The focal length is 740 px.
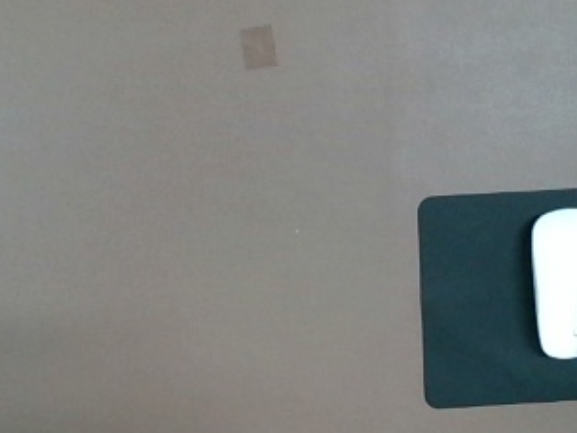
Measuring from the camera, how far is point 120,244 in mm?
545

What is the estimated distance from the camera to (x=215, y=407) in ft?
1.810

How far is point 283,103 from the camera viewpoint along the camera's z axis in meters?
0.545

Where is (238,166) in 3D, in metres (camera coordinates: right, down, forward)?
(-0.037, -0.036, 0.546)

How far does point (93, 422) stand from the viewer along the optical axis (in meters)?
0.549

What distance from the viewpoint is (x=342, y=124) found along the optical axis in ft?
1.795

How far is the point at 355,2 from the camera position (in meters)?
0.544

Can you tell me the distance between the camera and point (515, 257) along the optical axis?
0.555 metres

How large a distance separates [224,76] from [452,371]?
10.96 inches

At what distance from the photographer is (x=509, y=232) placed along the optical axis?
21.81 inches

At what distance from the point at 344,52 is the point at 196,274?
0.196 meters

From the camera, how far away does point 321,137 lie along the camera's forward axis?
547 millimetres

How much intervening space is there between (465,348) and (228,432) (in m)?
0.192

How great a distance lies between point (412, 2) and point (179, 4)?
0.169m

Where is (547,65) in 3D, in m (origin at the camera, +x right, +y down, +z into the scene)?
(0.189, -0.110, 0.551)

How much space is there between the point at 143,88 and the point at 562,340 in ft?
1.181

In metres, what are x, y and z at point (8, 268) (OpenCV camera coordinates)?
(-0.210, 0.039, 0.543)

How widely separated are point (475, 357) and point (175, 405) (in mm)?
231
